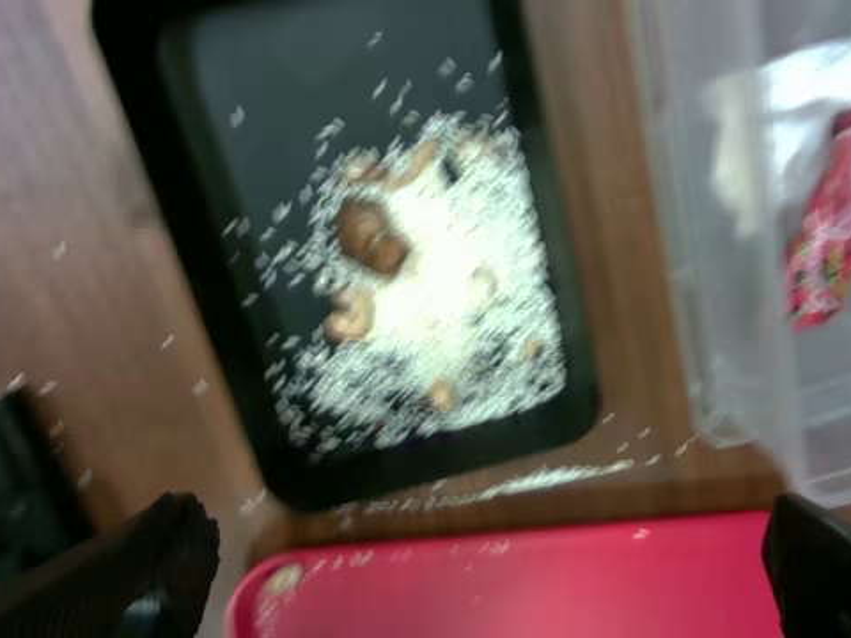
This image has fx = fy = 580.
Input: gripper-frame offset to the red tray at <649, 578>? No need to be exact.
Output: right: 4 in, down: 10 in, forward: 8 in
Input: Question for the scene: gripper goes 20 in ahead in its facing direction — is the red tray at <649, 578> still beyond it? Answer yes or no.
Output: no
